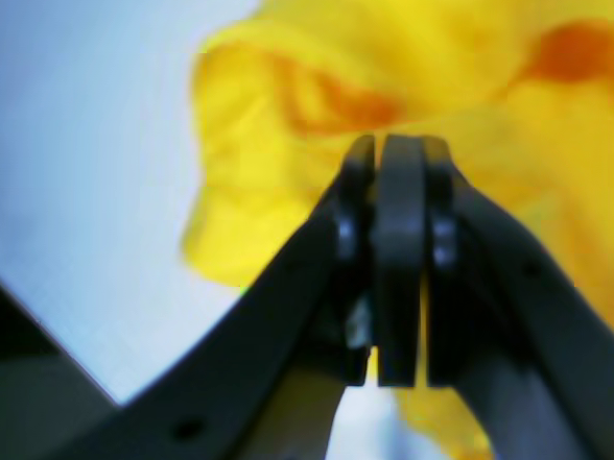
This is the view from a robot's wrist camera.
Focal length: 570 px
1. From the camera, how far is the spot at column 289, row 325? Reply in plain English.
The depth of the spot at column 289, row 325 is 7.5 cm.
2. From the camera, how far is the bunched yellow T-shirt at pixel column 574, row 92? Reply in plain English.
The depth of the bunched yellow T-shirt at pixel column 574, row 92 is 20.4 cm.
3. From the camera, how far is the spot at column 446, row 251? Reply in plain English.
The depth of the spot at column 446, row 251 is 9.0 cm.
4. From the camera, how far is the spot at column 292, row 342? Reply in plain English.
The depth of the spot at column 292, row 342 is 7.3 cm.
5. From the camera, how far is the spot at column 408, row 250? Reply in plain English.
The depth of the spot at column 408, row 250 is 8.8 cm.
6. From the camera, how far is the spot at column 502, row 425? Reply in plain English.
The depth of the spot at column 502, row 425 is 7.8 cm.
